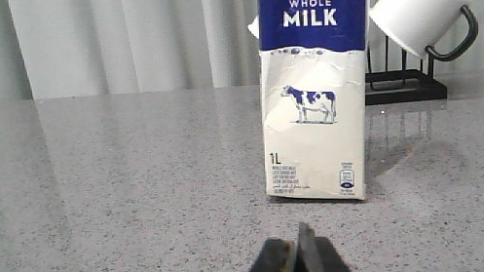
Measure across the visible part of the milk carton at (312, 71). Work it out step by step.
Real size ≈ 7.1 cm
Endpoints: (260, 70), (364, 73)
Apparent size = √((364 - 260)² + (73 - 70)²) = 104 px
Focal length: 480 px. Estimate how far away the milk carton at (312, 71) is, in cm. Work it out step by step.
Distance from the camera = focal length · real size / apparent size = 480 · 7.1 / 104 = 32.8 cm
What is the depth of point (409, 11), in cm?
54.0
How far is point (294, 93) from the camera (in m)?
0.33
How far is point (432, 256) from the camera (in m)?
0.28
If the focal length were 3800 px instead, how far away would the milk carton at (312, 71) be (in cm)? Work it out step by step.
Distance from the camera = focal length · real size / apparent size = 3800 · 7.1 / 104 = 259.4 cm
